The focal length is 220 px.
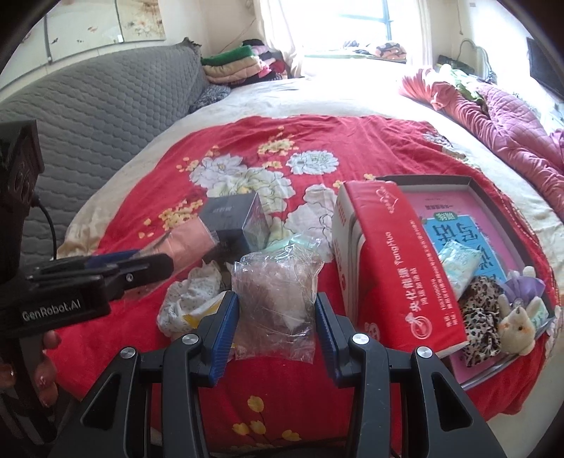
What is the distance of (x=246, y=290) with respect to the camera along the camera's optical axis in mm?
109

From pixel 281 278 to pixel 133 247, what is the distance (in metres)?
0.311

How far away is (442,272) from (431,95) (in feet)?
3.302

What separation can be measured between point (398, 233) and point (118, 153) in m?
0.919

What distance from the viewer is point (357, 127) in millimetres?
507

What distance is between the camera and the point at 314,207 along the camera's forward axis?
0.310 metres

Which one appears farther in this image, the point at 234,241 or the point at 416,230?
the point at 234,241

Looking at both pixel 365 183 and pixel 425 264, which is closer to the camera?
pixel 425 264

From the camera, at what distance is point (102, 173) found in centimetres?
55.7

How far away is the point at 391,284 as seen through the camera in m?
0.130

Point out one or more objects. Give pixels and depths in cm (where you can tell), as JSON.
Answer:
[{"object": "crinkled clear bag", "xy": [278, 282]}, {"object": "plush rabbit", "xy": [518, 327]}, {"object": "open flat box", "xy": [472, 185]}, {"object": "leopard-print cloth", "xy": [479, 317]}, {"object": "pink pack", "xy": [190, 240], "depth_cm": 15.4}, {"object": "floral cloth", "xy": [186, 299], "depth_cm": 20.1}]

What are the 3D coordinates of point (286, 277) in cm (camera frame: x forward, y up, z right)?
(10.9, -1.8, 0.4)

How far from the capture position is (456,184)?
0.933 ft

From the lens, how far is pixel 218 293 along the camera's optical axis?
21.2 centimetres

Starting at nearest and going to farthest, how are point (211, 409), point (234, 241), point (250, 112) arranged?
point (211, 409), point (234, 241), point (250, 112)

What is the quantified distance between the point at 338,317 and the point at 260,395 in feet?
0.452

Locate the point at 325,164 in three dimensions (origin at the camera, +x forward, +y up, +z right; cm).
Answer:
(39.8, 14.9, 9.3)

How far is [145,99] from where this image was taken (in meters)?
0.748
